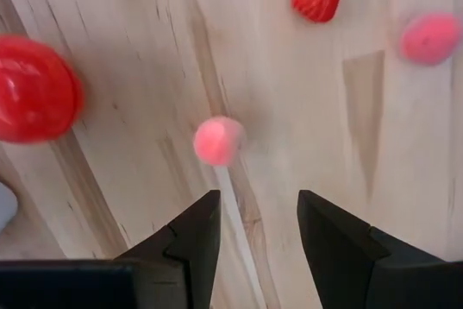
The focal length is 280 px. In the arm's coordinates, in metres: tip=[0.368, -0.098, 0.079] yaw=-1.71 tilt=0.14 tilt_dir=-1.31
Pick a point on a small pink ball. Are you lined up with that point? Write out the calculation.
Small pink ball: at (218, 140)
Where the gripper would land: (239, 152)
Error right in the image ~ -0.015 m
Error up in the image ~ 0.011 m
Image right, in the arm's axes = (cos(yaw), sin(yaw)) = (cos(-1.71), sin(-1.71)) = (-0.139, -0.990)
Image up, in the arm's axes = (-sin(yaw), cos(yaw)) = (0.990, -0.139)
Move = error right * image right + error up * image up = -0.015 * (-0.139, -0.990) + 0.011 * (0.990, -0.139) = (0.013, 0.013) m
Target = tip + move = (0.368, -0.098) + (0.013, 0.013) = (0.381, -0.085) m
Length of the move = sqrt(0.013**2 + 0.013**2) = 0.018 m
Lined up (within 0.02 m)? 0.018 < 0.02, so yes
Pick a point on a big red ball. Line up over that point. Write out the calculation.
Big red ball: at (17, 87)
Where the gripper would land: (239, 152)
Error right in the image ~ -0.109 m
Error up in the image ~ 0.044 m
Image right, in the arm's axes = (cos(yaw), sin(yaw)) = (cos(-1.71), sin(-1.71)) = (-0.139, -0.990)
Image up, in the arm's axes = (-sin(yaw), cos(yaw)) = (0.990, -0.139)
Move = error right * image right + error up * image up = -0.109 * (-0.139, -0.990) + 0.044 * (0.990, -0.139) = (0.059, 0.102) m
Target = tip + move = (0.368, -0.098) + (0.059, 0.102) = (0.427, 0.004) m
Length of the move = sqrt(0.059**2 + 0.102**2) = 0.118 m
Already lined up (within 0.02 m)? 0.118 >= 0.02, so no
